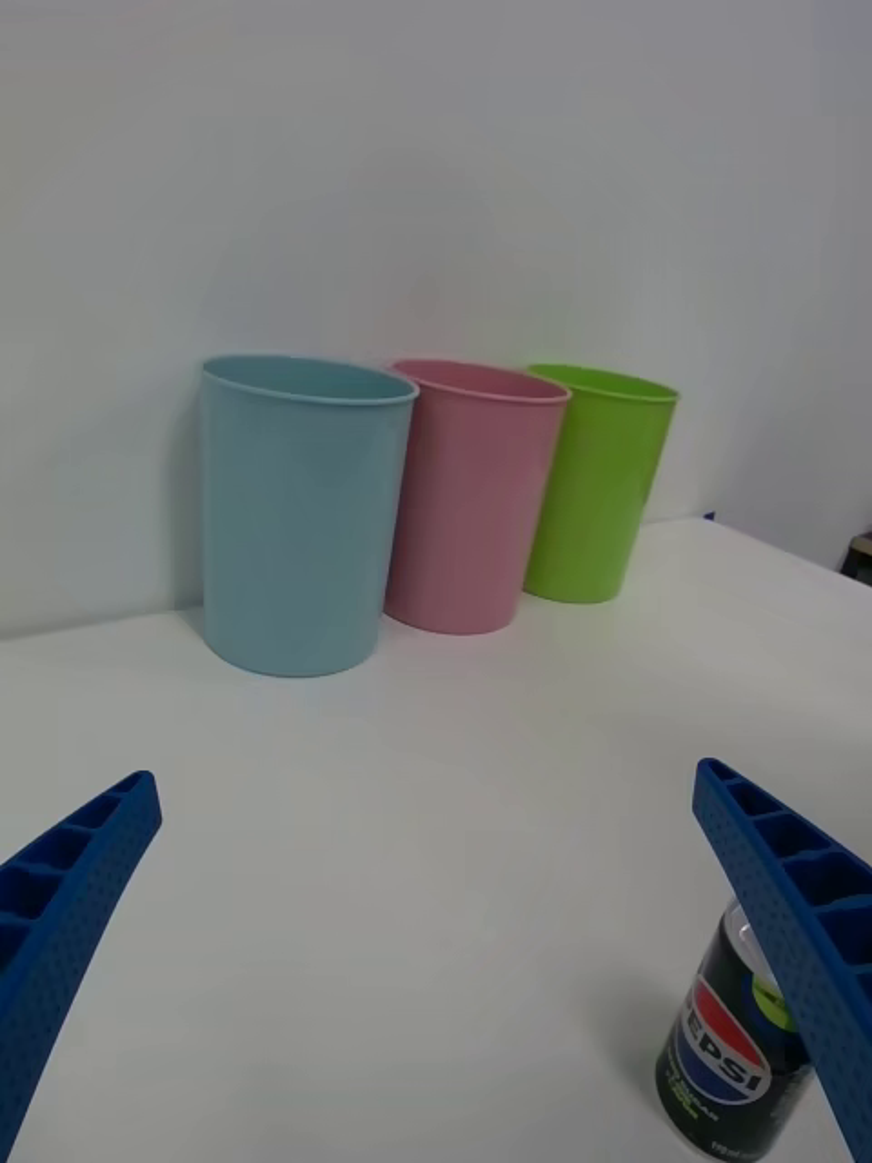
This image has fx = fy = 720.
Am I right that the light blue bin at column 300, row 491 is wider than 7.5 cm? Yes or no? yes
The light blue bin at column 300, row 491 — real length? 26.5 cm
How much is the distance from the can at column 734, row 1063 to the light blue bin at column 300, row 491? 39.4 cm
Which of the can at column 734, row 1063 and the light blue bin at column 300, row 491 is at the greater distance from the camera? the light blue bin
